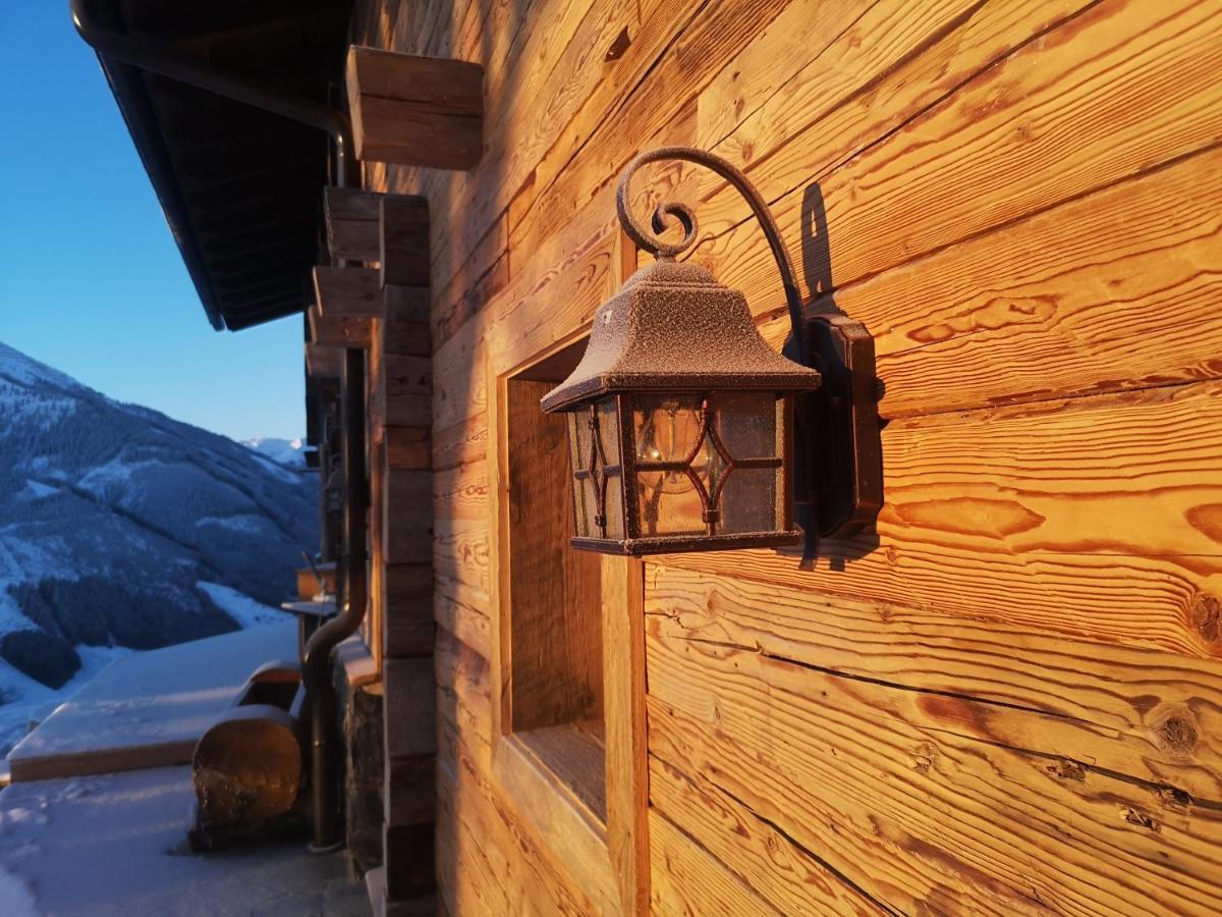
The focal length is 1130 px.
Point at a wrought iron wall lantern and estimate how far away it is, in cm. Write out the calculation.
Position in the image: (714, 408)
Endpoints: (622, 176), (772, 543)
Size in the image = sqrt((772 - 622)^2 + (543 - 176)^2) = 396 px
Physical size ≈ 27.4 cm
Depth = focal length * physical size / size in the image = 1130 * 27.4 / 396 = 78.2 cm
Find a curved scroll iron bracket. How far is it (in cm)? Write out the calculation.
Position in the image: (811, 344)
Endpoints: (674, 147), (876, 514)
Size in the image = sqrt((876 - 674)^2 + (514 - 147)^2) = 419 px
Physical size ≈ 29.4 cm
Depth = focal length * physical size / size in the image = 1130 * 29.4 / 419 = 79.3 cm
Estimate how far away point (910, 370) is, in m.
0.758
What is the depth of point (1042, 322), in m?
0.689
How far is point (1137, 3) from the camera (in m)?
0.648
